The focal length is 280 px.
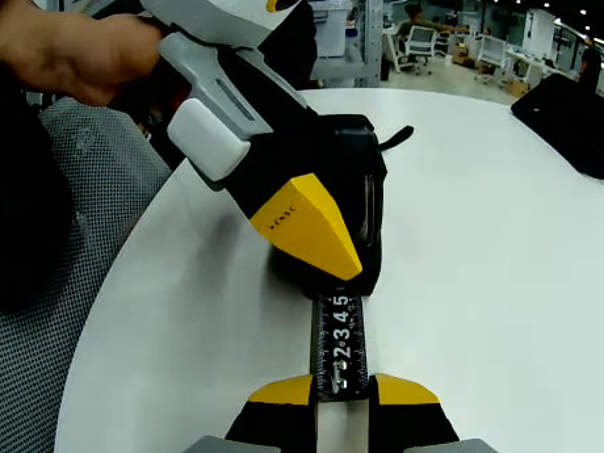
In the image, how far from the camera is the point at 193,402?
4.77 inches

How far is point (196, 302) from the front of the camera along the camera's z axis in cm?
16.9

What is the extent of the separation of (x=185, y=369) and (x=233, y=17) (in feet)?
0.614

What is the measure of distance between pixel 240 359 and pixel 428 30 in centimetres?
469.2

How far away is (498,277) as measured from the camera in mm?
153

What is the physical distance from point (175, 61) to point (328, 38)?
1.053m

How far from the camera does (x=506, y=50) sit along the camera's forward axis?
2.701 meters

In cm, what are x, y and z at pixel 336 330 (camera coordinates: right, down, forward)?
(1.5, 4.8, 12.2)

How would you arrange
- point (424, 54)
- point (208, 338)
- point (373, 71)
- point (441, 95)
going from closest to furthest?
point (208, 338) → point (441, 95) → point (373, 71) → point (424, 54)

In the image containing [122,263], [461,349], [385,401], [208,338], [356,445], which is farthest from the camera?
[122,263]

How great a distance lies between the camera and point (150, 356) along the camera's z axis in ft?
0.466

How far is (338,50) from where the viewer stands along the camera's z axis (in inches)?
37.58

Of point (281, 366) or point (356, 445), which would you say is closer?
point (356, 445)

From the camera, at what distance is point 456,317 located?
0.139 meters

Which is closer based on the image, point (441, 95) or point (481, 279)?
point (481, 279)

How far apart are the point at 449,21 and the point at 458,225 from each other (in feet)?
19.603

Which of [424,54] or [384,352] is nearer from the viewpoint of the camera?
[384,352]

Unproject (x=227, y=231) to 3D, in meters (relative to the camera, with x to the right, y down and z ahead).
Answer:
(-0.059, 0.004, 0.216)

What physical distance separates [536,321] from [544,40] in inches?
227.00

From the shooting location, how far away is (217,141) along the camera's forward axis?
105 mm

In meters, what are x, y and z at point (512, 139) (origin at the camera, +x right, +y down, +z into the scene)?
(0.298, -0.132, 0.303)

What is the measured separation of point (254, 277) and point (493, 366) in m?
0.157

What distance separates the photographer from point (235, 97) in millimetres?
117
